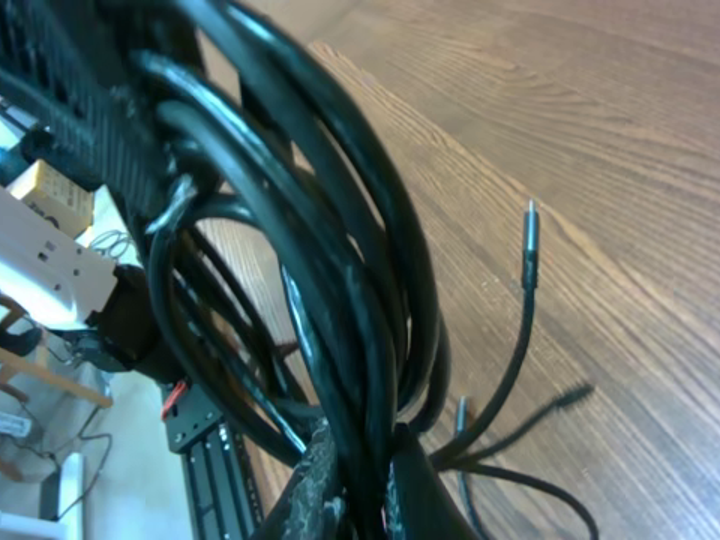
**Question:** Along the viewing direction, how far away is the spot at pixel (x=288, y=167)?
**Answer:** 77 mm

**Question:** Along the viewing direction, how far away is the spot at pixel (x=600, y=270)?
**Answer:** 390 mm

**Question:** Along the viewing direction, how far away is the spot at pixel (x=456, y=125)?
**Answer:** 587 mm

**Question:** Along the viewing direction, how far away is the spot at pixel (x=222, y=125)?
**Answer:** 77 mm

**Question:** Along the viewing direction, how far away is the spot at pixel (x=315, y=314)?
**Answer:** 80 mm

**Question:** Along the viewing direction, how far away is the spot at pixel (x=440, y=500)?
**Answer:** 64 mm

